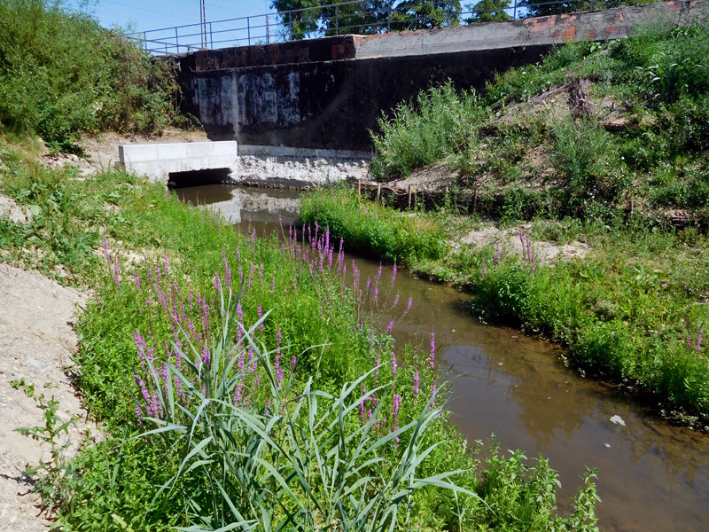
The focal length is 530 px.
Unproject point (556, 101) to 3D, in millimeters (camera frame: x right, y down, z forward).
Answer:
(4460, -3637, 11742)

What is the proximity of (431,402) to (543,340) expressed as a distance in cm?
468

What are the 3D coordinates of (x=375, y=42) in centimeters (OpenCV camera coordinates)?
(70, -756, 1792)

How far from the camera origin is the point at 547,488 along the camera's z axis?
3328 millimetres

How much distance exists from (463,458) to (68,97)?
47.1 ft

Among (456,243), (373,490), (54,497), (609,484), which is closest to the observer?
(54,497)

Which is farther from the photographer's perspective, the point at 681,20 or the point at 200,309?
the point at 681,20

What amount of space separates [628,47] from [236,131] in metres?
13.5

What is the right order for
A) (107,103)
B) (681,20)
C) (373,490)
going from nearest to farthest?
1. (373,490)
2. (681,20)
3. (107,103)

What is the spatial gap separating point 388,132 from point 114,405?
460 inches

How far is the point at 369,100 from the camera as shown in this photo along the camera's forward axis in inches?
648

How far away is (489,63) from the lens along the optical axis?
14.1m

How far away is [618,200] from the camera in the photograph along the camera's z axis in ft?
29.9

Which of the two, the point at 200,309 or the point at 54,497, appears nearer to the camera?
the point at 54,497

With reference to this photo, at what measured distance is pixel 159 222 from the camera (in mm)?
8453

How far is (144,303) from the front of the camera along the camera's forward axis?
5.18m

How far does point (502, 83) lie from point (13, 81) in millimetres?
11756

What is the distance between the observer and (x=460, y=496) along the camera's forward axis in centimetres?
334

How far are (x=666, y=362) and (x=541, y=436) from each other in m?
1.59

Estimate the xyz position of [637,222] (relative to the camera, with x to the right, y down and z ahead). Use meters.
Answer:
(4.59, -0.70, 8.61)

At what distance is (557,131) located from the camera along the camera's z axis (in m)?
10.4

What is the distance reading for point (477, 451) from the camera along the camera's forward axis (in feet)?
12.2

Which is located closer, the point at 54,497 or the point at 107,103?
the point at 54,497
